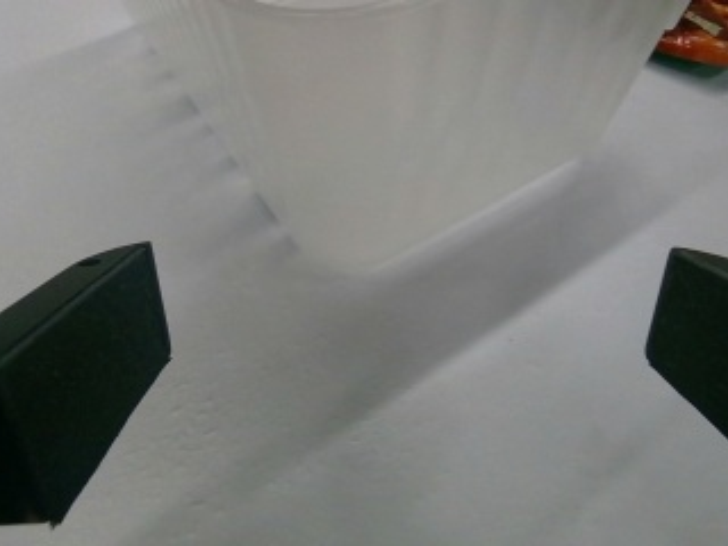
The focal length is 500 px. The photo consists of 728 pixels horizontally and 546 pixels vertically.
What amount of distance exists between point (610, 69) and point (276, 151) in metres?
0.107

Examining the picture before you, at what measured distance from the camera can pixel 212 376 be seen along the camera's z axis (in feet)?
0.489

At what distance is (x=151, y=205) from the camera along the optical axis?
0.192m

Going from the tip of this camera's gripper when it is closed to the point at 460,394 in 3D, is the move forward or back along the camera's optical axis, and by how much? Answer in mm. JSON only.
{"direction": "forward", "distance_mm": 30}

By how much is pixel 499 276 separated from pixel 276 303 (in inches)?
2.94

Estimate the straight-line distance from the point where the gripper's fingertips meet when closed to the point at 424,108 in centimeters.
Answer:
4.3

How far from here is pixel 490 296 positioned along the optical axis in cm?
16.0

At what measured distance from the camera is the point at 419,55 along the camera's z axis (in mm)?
105

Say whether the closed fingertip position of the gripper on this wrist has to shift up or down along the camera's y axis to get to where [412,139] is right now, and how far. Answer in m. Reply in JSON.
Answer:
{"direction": "up", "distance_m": 0.036}

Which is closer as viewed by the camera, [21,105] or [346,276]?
[346,276]

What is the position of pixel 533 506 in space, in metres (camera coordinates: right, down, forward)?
(0.043, 0.059, 0.124)

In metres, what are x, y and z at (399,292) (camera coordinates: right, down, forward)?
(0.012, 0.006, 0.163)

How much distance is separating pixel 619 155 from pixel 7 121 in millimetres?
269

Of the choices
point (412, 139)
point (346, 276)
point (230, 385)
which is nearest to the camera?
point (412, 139)

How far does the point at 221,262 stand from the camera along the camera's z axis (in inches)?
6.86

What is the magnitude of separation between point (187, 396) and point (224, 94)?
90 millimetres

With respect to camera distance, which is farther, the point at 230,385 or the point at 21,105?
the point at 21,105

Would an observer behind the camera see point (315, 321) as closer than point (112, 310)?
No

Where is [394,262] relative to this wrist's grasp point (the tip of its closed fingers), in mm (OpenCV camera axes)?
(-1, -6, 58)

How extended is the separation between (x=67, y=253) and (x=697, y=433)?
0.693 ft

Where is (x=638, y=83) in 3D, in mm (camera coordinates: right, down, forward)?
(125, -87, 222)

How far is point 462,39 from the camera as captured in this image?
0.108 meters

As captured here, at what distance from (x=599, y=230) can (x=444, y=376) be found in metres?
0.080

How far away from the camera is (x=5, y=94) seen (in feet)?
0.789

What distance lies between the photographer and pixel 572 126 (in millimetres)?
166

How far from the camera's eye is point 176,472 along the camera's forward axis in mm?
134

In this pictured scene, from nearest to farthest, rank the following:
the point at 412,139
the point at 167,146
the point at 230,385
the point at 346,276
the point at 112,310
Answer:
the point at 112,310
the point at 412,139
the point at 230,385
the point at 346,276
the point at 167,146
